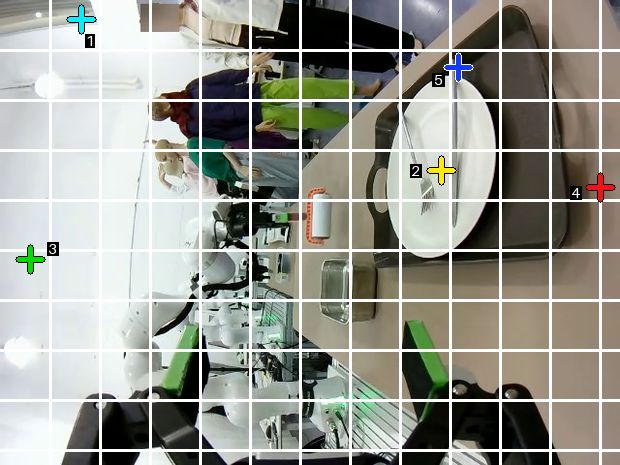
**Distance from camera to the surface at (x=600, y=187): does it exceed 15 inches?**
No.

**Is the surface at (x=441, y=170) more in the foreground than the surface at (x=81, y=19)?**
Yes.

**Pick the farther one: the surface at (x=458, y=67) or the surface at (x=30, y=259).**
surface at (x=30, y=259)

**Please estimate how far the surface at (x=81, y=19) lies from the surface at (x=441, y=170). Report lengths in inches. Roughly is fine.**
182

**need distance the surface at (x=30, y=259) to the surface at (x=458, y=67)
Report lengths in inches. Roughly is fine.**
193

